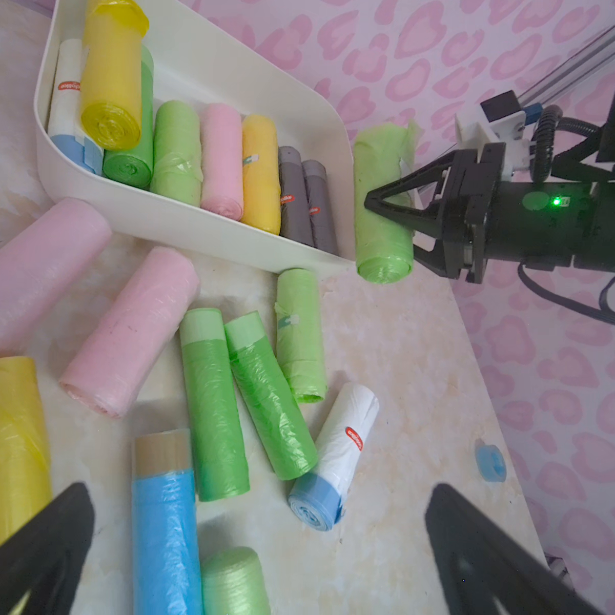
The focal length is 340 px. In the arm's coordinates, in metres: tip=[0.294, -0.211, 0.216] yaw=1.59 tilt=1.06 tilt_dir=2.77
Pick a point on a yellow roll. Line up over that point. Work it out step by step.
Yellow roll: at (118, 24)
Spot straight below the gripper: (96, 498)
Offset right in the image ≈ -0.071 m, ignoring height (the point only appears right of the landing spot because of the viewpoint)
Offset up in the image ≈ 0.346 m
Image right, in the arm's axes = (cos(yaw), sin(yaw)) = (cos(1.59), sin(1.59)) = (-0.019, 1.000)
Image up, in the arm's axes = (-sin(yaw), cos(yaw)) = (-1.000, -0.019)
Move = offset right × image right + offset up × image up = -0.071 × (-0.019, 1.000) + 0.346 × (-1.000, -0.019) = (-0.345, -0.078) m
Target = tip + move = (0.294, -0.211) + (-0.345, -0.078) = (-0.051, -0.289) m
Distance to move = √((-0.345)² + (-0.078)²) = 0.354 m
Lined up already (within 0.02 m)? 0.354 ≥ 0.02, so no
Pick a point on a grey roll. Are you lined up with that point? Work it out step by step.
Grey roll: at (316, 178)
Spot straight below the gripper: (96, 498)
Offset right in the image ≈ 0.196 m
Offset up in the image ≈ 0.361 m
Image right, in the arm's axes = (cos(yaw), sin(yaw)) = (cos(1.59), sin(1.59)) = (-0.019, 1.000)
Image up, in the arm's axes = (-sin(yaw), cos(yaw)) = (-1.000, -0.019)
Move = offset right × image right + offset up × image up = 0.196 × (-0.019, 1.000) + 0.361 × (-1.000, -0.019) = (-0.365, 0.189) m
Target = tip + move = (0.294, -0.211) + (-0.365, 0.189) = (-0.071, -0.022) m
Distance to move = √((-0.365)² + 0.189²) = 0.411 m
Lined up (within 0.02 m)? 0.411 ≥ 0.02, so no
